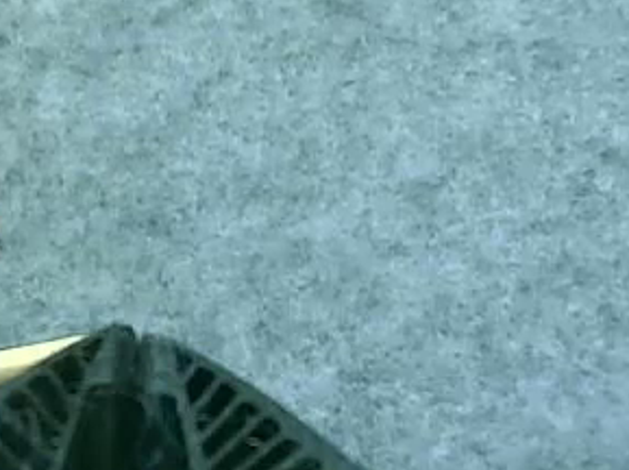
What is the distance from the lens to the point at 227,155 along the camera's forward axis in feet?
0.595

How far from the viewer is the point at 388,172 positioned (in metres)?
0.182

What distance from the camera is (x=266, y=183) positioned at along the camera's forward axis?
180mm

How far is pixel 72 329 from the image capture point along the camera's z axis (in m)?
0.167

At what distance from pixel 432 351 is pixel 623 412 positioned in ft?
0.103

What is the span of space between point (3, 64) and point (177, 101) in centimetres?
3.5

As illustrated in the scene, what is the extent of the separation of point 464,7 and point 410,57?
1.6 cm

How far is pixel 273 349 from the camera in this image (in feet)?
0.555

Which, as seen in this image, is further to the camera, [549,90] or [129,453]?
[549,90]

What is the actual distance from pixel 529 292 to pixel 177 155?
67 mm

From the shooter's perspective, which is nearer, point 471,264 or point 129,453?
point 129,453

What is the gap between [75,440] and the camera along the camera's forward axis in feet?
0.336

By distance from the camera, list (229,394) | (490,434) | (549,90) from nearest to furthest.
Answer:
(229,394) → (490,434) → (549,90)

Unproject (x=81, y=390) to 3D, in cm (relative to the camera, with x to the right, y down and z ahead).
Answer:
(-2.6, 1.8, 11.1)

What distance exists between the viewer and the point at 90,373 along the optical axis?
0.113 m

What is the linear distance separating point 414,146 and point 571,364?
1.83 inches

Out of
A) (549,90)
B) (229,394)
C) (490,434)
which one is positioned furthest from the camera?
(549,90)

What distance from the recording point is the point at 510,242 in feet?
0.586

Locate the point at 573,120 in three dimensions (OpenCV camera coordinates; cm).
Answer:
(4.8, -2.1, 18.8)

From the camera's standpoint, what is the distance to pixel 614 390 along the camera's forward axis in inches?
6.72

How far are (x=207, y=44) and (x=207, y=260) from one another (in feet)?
0.147

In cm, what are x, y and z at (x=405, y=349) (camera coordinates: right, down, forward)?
(1.5, 1.9, 17.1)

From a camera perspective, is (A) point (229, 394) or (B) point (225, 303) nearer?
(A) point (229, 394)
